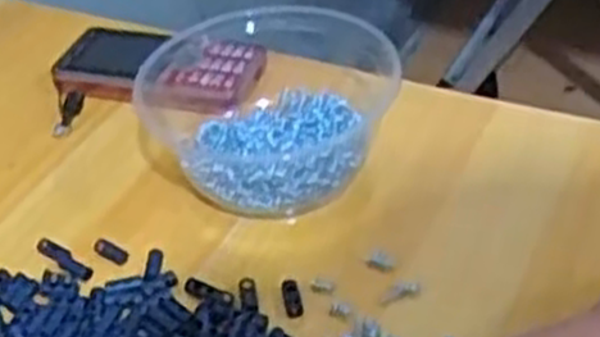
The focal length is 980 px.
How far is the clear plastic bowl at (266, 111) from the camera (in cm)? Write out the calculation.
Opposite edges: (131, 93), (398, 93)
Real size ~ 14.7 cm
Size in pixels = 398 - 131 = 267 px
Depth = focal length * real size / size in pixels = 980 * 14.7 / 267 = 54.0 cm
